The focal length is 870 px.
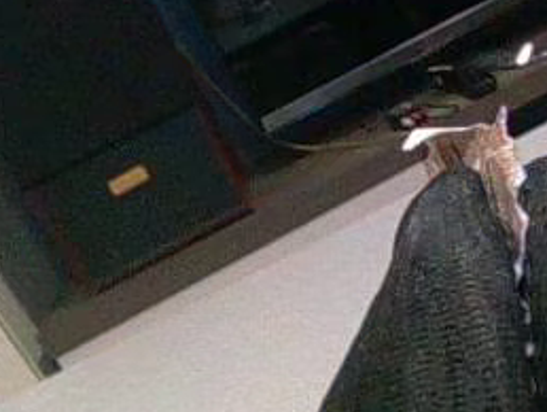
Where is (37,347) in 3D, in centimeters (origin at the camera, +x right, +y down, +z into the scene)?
(-27.5, 16.6, 111.4)

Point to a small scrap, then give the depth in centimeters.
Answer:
(482,147), 10.0 centimeters

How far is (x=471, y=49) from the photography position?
1.204 metres

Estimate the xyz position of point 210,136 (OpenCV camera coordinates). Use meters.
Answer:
(-0.073, -0.084, 1.078)

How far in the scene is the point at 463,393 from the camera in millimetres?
62

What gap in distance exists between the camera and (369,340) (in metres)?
0.071

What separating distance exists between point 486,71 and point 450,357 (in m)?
1.117

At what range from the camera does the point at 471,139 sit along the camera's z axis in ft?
0.337

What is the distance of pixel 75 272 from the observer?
111.3cm

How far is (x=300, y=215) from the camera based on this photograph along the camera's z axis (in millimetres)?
1071

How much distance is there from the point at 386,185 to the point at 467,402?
3.313 ft

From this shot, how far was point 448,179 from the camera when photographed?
9.0 cm

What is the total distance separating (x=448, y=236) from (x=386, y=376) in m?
0.017

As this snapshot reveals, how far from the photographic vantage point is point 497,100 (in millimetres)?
1059
